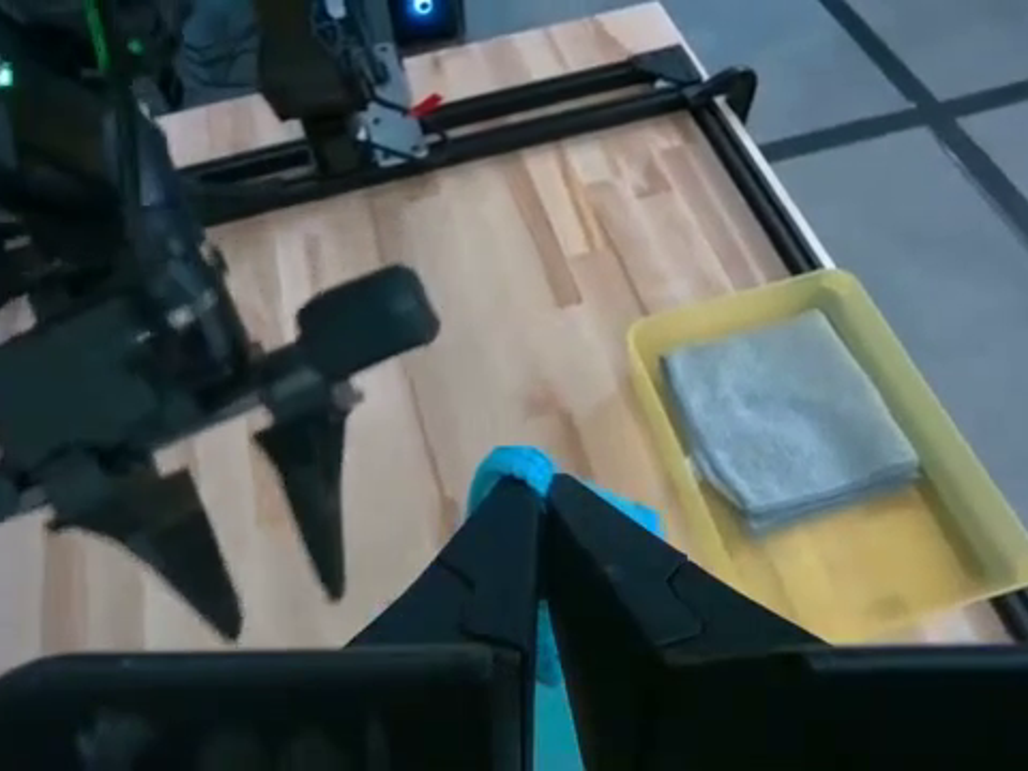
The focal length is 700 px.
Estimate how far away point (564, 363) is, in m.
0.592
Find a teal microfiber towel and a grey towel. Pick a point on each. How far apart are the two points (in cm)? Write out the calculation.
Teal microfiber towel: at (523, 463), depth ~ 10.9 cm
Grey towel: at (799, 448), depth ~ 51.9 cm
Difference across the image ~ 22.9 cm
Depth difference = 51.9 - 10.9 = 41.0 cm
Distance = sqrt(difference across the image**2 + depth difference**2) = sqrt(22.9**2 + 41.0**2) = 47.0 cm
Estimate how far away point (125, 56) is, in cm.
22.5
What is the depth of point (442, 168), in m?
0.715
